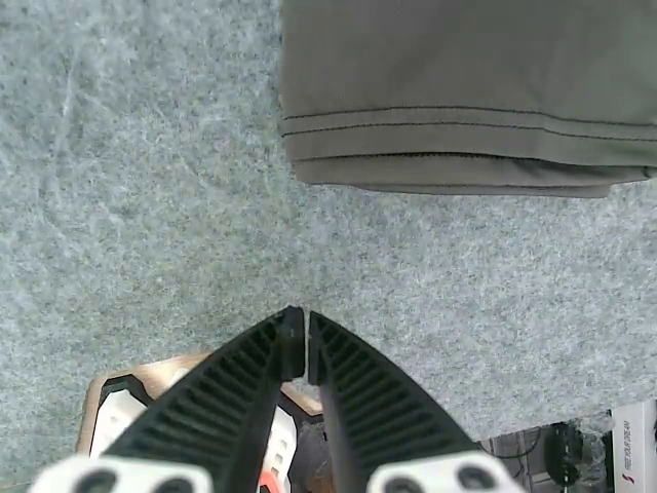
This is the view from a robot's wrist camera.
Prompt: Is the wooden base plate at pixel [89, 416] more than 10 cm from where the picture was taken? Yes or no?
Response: yes

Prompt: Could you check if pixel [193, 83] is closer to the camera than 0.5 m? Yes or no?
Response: yes

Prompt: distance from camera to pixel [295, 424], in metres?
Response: 0.254 m

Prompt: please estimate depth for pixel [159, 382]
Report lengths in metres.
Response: 0.246 m

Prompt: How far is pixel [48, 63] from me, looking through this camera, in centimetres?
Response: 19.6 cm

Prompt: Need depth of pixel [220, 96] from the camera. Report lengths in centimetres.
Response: 20.5 cm

